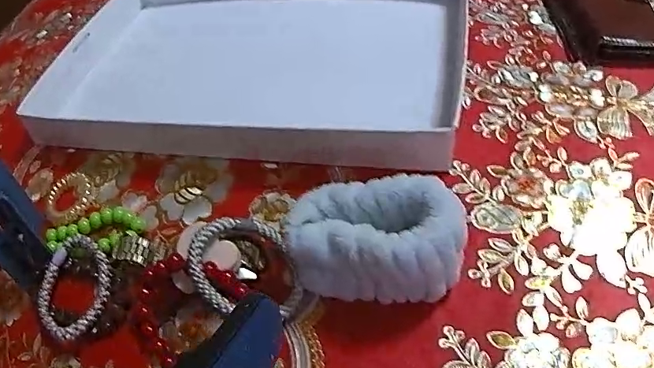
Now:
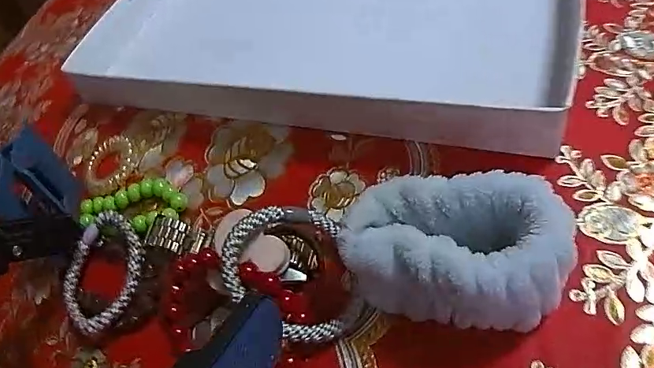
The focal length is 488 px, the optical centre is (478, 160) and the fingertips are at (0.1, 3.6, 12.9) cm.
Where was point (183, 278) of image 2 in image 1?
[151, 284]
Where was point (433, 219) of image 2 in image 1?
[356, 214]
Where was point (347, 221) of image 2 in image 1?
[290, 220]
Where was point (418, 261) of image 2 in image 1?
[348, 245]
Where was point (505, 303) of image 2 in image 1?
[418, 280]
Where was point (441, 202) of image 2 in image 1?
[361, 200]
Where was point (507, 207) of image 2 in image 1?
[412, 200]
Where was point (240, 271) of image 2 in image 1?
[205, 268]
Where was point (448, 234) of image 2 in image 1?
[368, 223]
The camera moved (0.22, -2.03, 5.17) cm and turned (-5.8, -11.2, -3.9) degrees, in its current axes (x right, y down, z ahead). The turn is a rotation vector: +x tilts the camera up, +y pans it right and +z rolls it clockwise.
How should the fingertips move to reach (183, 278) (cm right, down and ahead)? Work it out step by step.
Same point in image 1: (151, 284)
Lens distortion: too large to triangulate
Depth by eye ~ 16.9 cm
Right of the camera ~ -12.1 cm
Down from the camera ~ 4.8 cm
Offset = (right, down, depth) - fingertips = (-12.1, 4.8, 16.9) - (0.1, 3.6, 12.9) = (-12.2, 1.2, 4.0) cm
If I closed now, would that point be between the fingertips? no
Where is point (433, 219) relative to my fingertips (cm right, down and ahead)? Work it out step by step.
Same point in image 1: (356, 214)
Lens distortion: small
Corrected for the turn = (356, 214) rotated by (5.8, 11.2, 3.9) degrees = (453, 158)
Shift in y = 158 - 219 = -61 px
Pixels from centre = 158 - 160 = -2 px
Depth = (focal length * move down - pixels from centre * move ahead) / shift = (488 * (-2.03) - (-2) * 5.17) / (-61) = (-990.64 - (-10.34)) / (-61) = -980.3 / (-61) = 16.1 cm
Right of the camera = (x - centre x) * depth / focal length = (433 - 478) * 16.1 / 488 = -1.5 cm
Down from the camera = (y - centre y) * depth / focal length = (219 - 160) * 16.1 / 488 = 1.9 cm
Offset = (right, down, depth) - fingertips = (-1.5, 1.9, 16.1) - (0.1, 3.6, 12.9) = (-1.6, -1.7, 3.2) cm
If I closed now, would that point be between the fingertips? no
